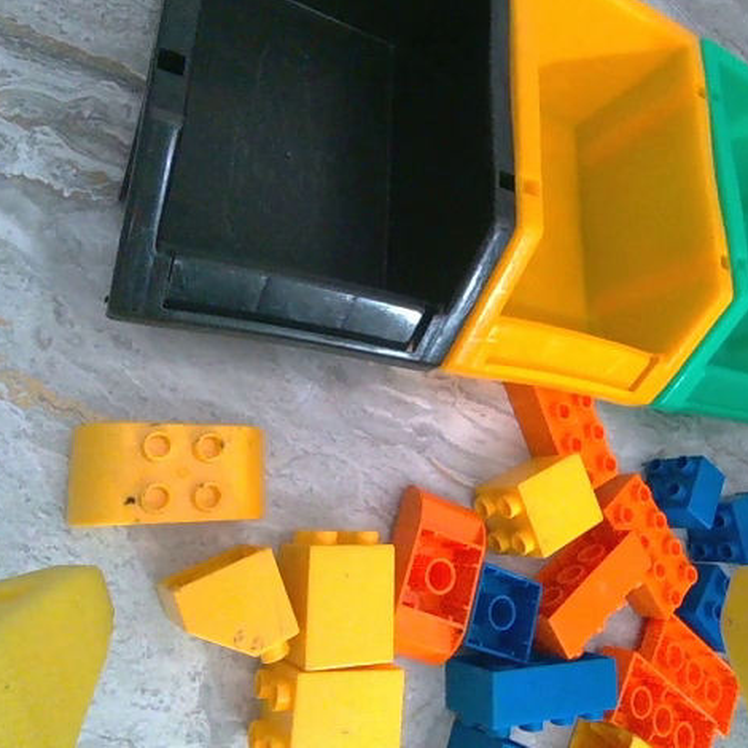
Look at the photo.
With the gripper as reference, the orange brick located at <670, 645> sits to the right.
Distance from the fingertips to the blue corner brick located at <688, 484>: 257 mm.
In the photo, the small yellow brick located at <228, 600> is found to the left of the gripper.
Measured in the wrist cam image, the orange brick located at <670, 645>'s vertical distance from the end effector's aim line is 179 mm down.
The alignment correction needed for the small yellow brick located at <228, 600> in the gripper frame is 56 mm left and 73 mm down.
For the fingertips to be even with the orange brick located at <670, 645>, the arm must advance 145 mm.
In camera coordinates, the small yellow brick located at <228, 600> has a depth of 187 mm.
